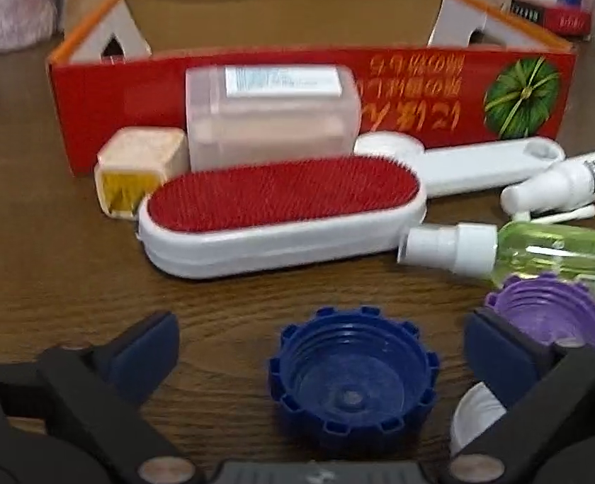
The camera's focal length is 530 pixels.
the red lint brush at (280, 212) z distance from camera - 22.1 cm
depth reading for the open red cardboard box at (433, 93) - 29.8 cm
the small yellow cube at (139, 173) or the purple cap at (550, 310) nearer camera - The purple cap
